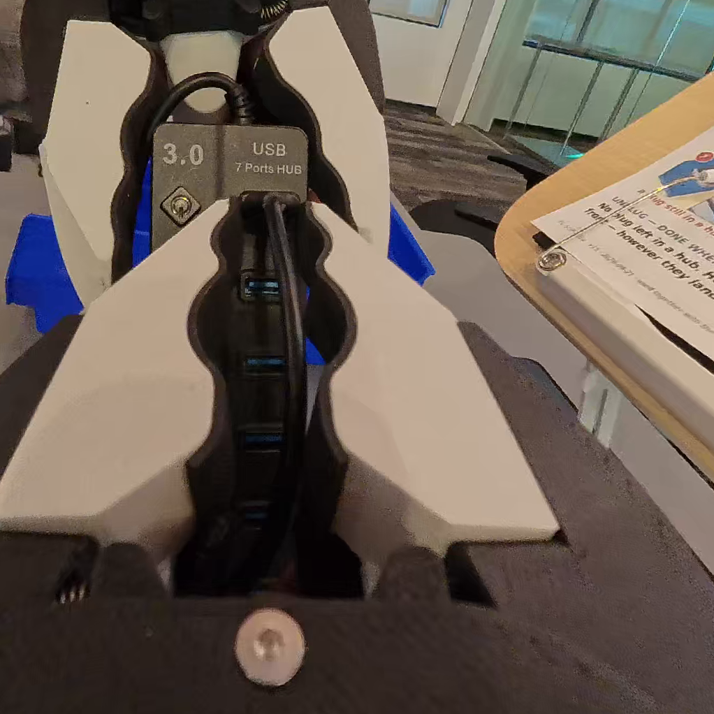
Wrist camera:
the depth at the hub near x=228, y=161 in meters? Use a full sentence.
The hub near x=228, y=161 is at a depth of 0.148 m.
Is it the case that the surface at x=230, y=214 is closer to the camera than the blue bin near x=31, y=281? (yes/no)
Yes.
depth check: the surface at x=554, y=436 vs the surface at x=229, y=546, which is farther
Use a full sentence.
Of the surface at x=554, y=436 and the surface at x=229, y=546, the more distant from the viewpoint is the surface at x=229, y=546.
